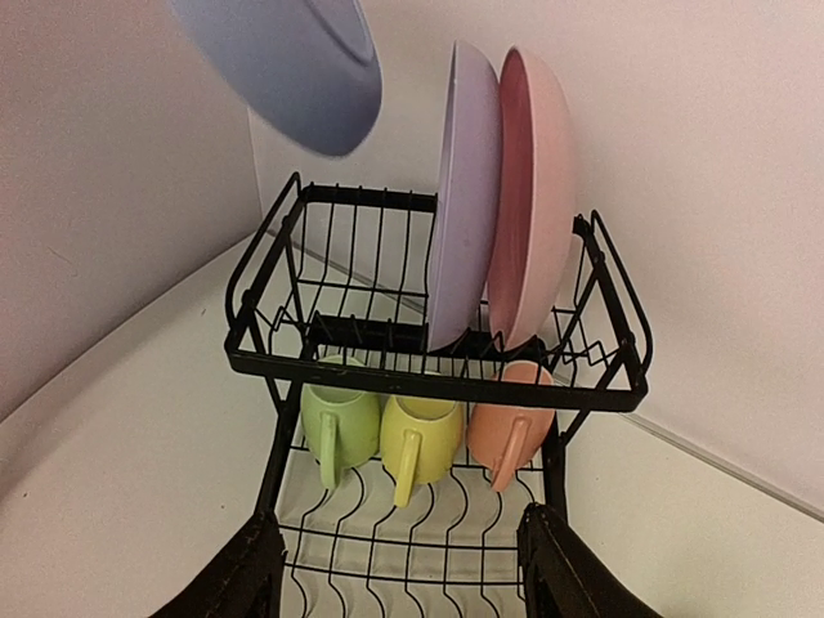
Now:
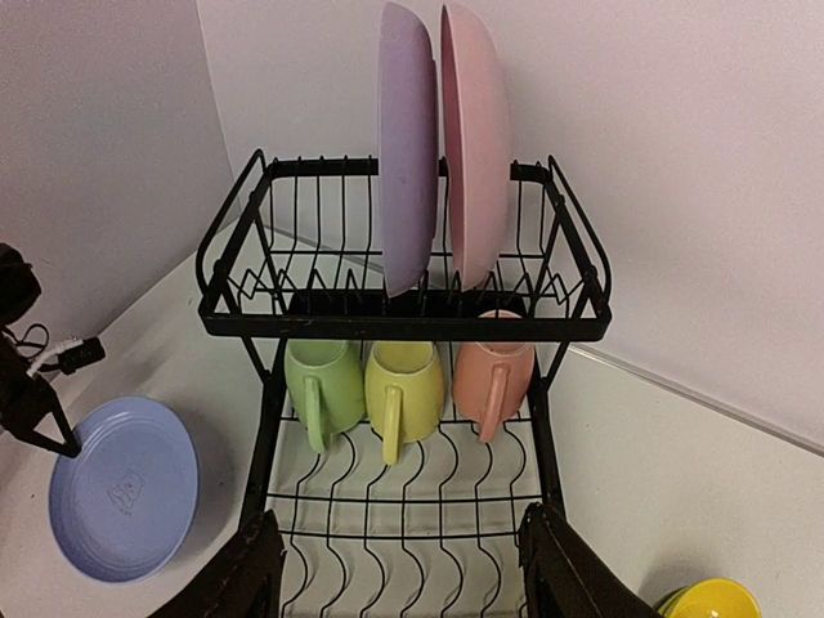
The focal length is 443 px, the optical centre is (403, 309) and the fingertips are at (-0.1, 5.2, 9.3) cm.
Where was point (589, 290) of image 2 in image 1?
[624, 356]
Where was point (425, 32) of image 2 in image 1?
[494, 75]
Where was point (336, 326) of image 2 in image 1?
[371, 378]
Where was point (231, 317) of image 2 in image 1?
[258, 357]
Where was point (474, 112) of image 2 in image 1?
[548, 180]
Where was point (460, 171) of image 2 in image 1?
[523, 237]
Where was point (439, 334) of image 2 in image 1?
[475, 395]
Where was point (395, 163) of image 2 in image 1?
[460, 224]
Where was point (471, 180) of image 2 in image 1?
[537, 252]
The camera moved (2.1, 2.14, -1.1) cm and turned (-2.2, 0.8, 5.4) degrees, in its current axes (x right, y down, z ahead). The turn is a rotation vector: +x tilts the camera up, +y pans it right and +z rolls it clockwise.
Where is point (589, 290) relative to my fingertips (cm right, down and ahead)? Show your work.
Match in image 1: (624, 356)
Lens distortion: too large to triangulate
Estimated depth ≈ 29.2 cm
Right of the camera ≈ 13.0 cm
Down from the camera ≈ -1.4 cm
Offset = (right, down, depth) - fingertips = (13.0, -1.4, 29.2) - (-0.1, 5.2, 9.3) = (13.1, -6.6, 19.9) cm
Between the fingers? no
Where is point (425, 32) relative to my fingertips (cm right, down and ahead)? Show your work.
Match in image 1: (494, 75)
Lens distortion: too large to triangulate
Estimated depth ≈ 21.0 cm
Right of the camera ≈ 1.2 cm
Down from the camera ≈ -15.2 cm
Offset = (right, down, depth) - fingertips = (1.2, -15.2, 21.0) - (-0.1, 5.2, 9.3) = (1.3, -20.4, 11.7) cm
Between the fingers? no
